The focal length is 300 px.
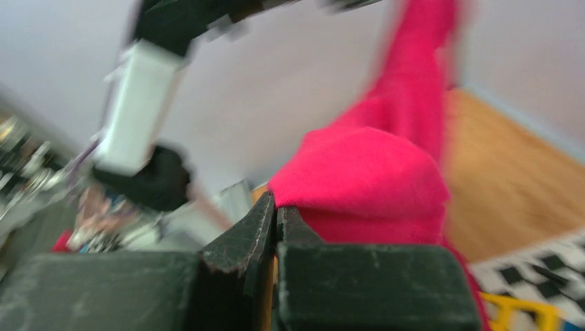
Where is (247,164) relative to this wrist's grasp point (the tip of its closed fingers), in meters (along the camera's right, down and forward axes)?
(-0.122, -0.016, 0.752)

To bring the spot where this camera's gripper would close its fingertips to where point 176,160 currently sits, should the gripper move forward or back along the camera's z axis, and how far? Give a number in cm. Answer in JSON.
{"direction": "forward", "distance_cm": 30.1}

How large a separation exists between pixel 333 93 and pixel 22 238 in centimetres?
298.5

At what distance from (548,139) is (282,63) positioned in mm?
651

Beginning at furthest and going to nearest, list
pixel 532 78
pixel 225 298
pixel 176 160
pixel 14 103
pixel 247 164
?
1. pixel 247 164
2. pixel 532 78
3. pixel 14 103
4. pixel 176 160
5. pixel 225 298

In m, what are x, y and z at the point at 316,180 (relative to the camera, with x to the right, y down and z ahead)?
(0.013, 0.008, 0.141)

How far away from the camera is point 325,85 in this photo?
80.6cm

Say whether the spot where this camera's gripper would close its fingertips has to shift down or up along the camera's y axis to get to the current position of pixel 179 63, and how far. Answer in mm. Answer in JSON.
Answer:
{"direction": "up", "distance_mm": 120}

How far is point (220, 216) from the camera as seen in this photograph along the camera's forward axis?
1.770 ft

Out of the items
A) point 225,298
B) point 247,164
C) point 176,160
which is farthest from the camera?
point 247,164

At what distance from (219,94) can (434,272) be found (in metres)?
0.745

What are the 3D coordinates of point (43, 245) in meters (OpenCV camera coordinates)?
(-1.918, 0.636, 2.286)

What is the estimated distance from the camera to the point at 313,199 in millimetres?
137

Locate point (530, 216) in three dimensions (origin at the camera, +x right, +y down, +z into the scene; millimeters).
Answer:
(487, 106, 591)

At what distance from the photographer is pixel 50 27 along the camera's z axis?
1.771 feet

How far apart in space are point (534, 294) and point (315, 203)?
1.952ft

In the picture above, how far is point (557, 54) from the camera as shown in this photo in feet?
1.930

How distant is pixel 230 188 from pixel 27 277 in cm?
91.1

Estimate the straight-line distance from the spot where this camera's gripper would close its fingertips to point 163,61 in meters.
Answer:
0.225

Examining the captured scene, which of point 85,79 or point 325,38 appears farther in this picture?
point 325,38

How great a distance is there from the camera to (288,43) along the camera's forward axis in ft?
2.293

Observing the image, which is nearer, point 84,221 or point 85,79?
point 85,79

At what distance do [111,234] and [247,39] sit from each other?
743 millimetres

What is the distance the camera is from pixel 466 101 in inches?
32.93

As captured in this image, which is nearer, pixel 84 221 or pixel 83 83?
pixel 83 83

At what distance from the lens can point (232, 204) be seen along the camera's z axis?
34.74 inches

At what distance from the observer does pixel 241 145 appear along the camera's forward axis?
0.849 m
